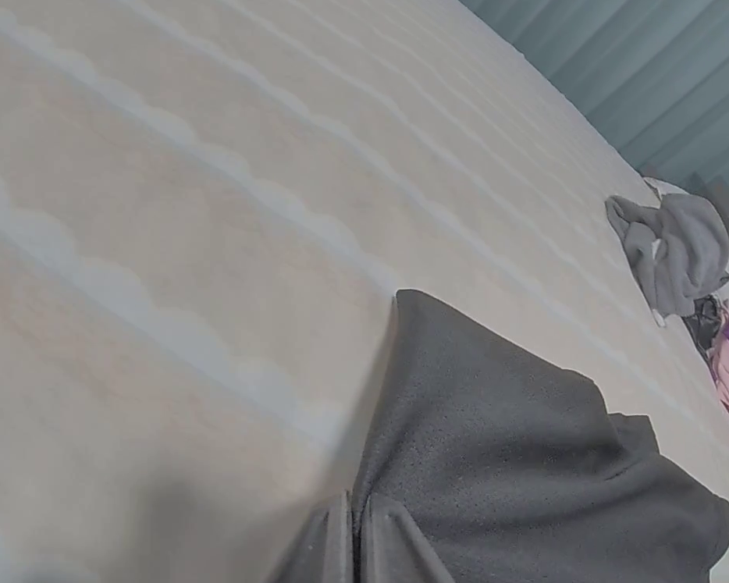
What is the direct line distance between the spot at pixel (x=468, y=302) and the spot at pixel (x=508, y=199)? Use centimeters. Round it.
15 centimeters.
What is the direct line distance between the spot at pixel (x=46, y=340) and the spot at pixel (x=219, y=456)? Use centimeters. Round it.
6 centimeters.
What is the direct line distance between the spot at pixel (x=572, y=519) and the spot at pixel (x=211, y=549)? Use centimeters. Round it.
14 centimeters.
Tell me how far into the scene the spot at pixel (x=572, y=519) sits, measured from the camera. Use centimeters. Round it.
15 centimeters.
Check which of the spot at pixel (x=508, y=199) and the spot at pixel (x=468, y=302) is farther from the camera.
The spot at pixel (x=508, y=199).
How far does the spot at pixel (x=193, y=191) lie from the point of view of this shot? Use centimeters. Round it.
15 centimeters.
